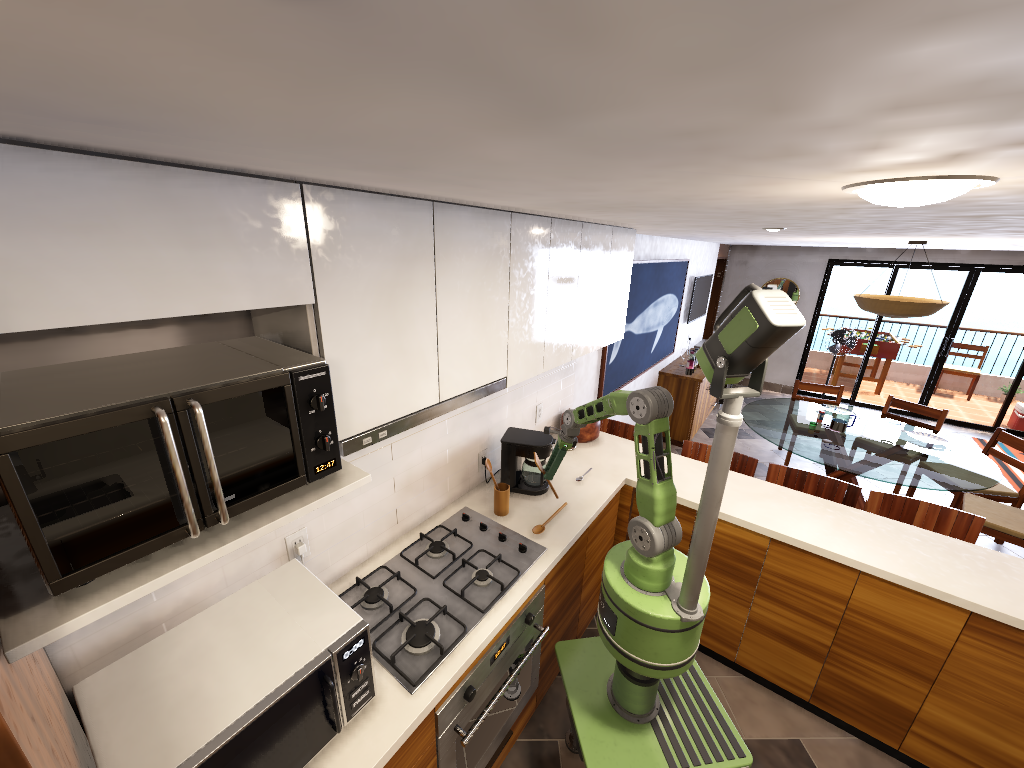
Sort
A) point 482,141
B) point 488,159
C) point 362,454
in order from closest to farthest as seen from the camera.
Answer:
point 482,141, point 488,159, point 362,454

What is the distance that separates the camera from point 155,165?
63.0cm

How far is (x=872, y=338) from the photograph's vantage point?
18.834 ft

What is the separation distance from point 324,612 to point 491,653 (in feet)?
2.015

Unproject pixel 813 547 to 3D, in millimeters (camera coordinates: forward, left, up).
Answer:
(1738, -1310, -710)

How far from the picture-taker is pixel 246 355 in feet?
2.741

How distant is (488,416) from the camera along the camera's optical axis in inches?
80.25

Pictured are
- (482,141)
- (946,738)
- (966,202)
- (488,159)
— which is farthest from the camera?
(946,738)

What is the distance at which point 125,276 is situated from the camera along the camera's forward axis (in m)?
0.630

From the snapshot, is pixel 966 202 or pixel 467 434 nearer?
pixel 966 202

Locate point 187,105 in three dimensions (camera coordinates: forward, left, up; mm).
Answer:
(371, 301, 258)

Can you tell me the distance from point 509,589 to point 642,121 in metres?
1.475

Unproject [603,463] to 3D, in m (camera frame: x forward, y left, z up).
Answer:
(2.341, -0.536, -0.465)

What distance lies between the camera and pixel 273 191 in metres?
0.770

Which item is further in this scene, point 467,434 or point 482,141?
point 467,434

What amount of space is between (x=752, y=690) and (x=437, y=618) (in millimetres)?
1861

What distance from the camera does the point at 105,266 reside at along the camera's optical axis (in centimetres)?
61.0

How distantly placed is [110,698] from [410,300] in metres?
1.077

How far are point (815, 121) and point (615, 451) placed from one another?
2251 mm

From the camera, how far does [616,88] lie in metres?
0.301

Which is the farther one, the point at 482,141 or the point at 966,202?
the point at 966,202

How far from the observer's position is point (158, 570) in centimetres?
64.3

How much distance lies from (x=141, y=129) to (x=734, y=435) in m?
1.204
